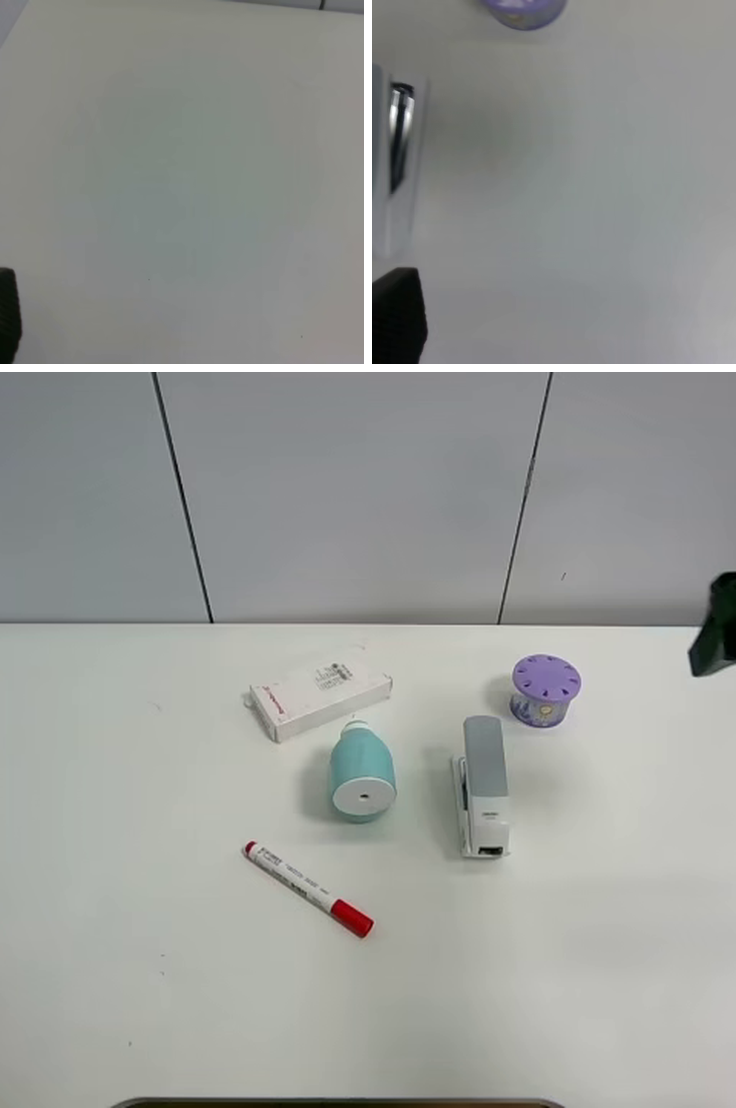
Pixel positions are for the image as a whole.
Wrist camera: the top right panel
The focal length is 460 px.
Compute the distance along the gripper's forward axis from the finger tips to the stapler @ (393, 163). Answer in cm. Tell me briefly.
19 cm or so.
Does aligning the hand with the stapler @ (393, 163) involve moving right?
No.
